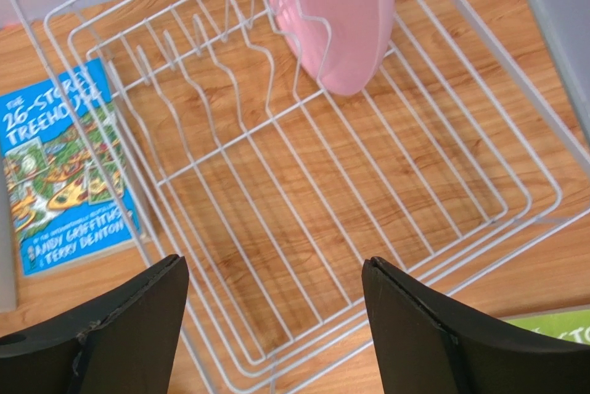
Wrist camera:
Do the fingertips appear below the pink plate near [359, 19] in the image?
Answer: yes
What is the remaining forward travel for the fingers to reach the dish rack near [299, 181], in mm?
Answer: 206
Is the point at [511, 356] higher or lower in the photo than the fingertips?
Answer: lower
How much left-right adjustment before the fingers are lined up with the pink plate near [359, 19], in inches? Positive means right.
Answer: +2.5
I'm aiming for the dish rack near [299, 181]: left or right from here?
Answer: right
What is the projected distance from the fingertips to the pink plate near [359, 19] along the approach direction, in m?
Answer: 0.221
